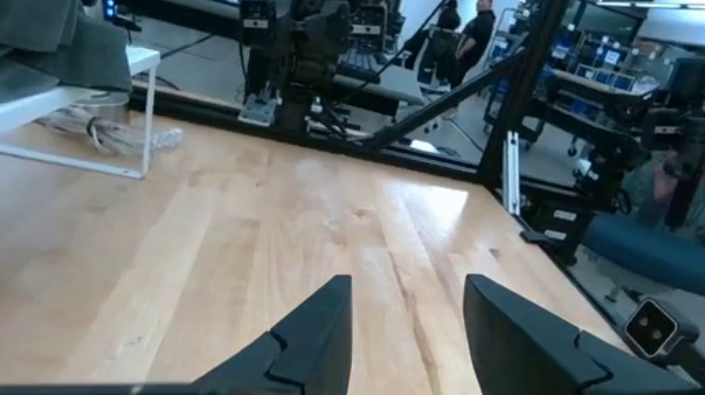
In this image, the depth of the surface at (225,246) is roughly 16.3 in.
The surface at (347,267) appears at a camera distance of 17.1 in.
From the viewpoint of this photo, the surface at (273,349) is 2.7 in away.
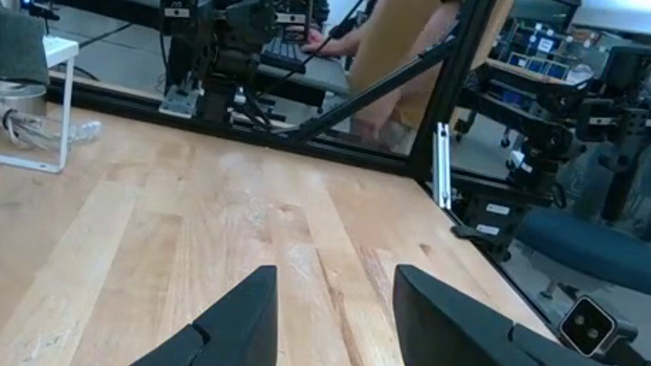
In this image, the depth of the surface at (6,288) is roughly 11.7 in.
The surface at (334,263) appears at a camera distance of 18.5 in.
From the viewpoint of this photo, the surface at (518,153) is 37.0 in away.
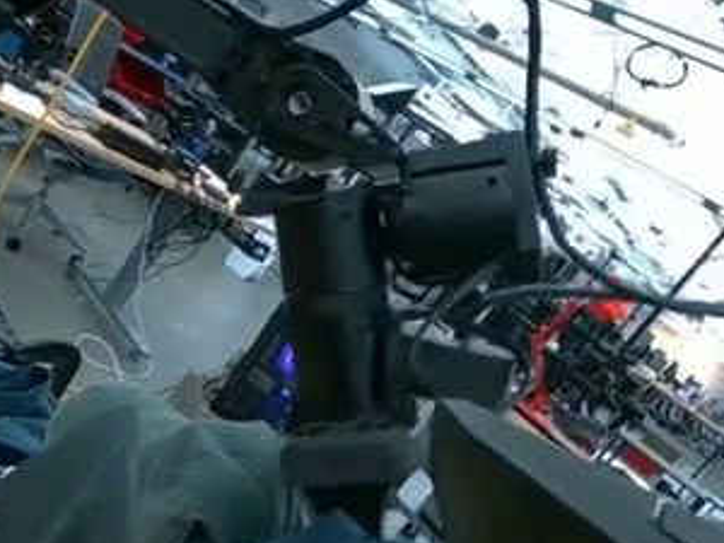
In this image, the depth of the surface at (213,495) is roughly 15.4 in.
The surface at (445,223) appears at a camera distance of 15.6 in.
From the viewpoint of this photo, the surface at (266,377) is 112.3 in away.
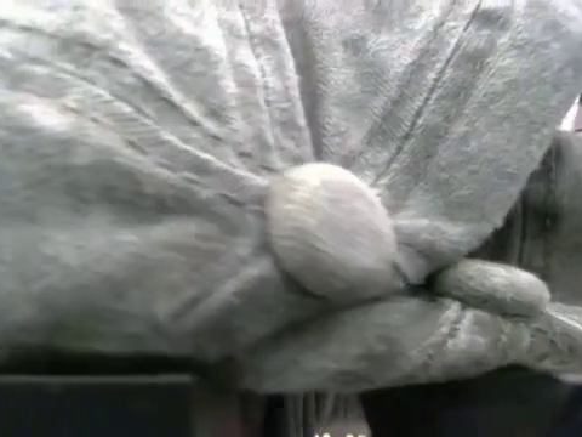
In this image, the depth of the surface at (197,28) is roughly 2.4 in.
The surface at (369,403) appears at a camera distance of 3.2 in.
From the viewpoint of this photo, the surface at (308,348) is 2.4 in away.
